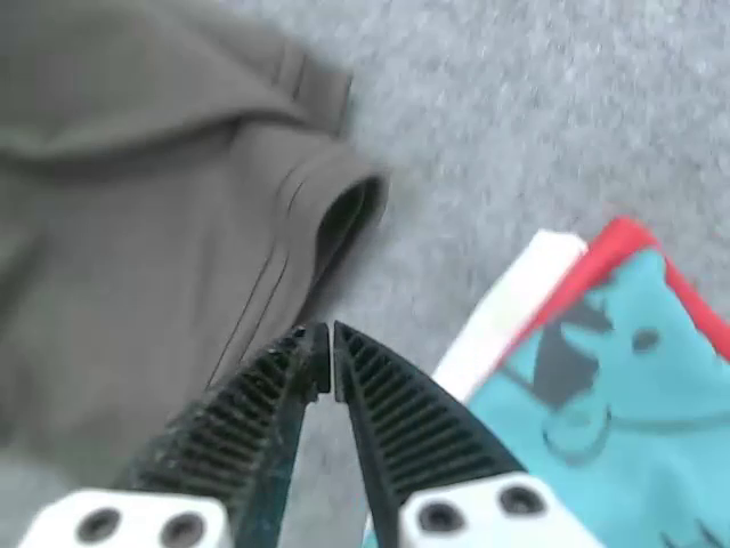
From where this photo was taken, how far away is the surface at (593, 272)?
172 millimeters
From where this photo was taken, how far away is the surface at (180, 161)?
180 millimeters
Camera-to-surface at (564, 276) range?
180 millimeters
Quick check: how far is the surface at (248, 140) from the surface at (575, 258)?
121 millimeters
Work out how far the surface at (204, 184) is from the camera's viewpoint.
183 millimeters
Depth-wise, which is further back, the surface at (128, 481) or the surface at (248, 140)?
the surface at (248, 140)
